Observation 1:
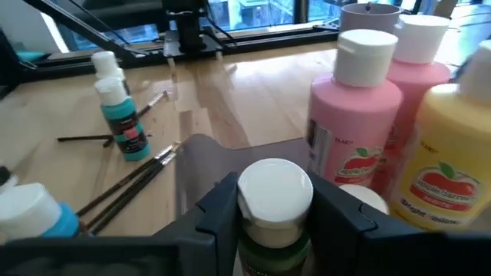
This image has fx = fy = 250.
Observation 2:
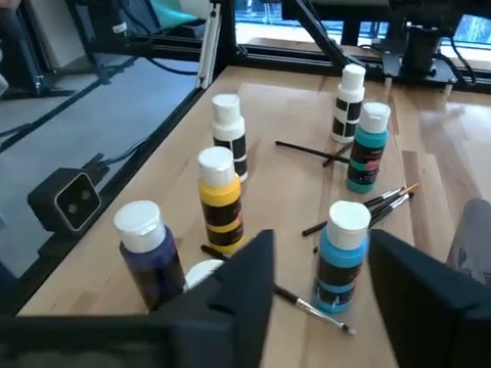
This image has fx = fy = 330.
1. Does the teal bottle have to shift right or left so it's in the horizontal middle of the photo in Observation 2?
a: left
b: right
a
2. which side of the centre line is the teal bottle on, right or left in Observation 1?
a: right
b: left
b
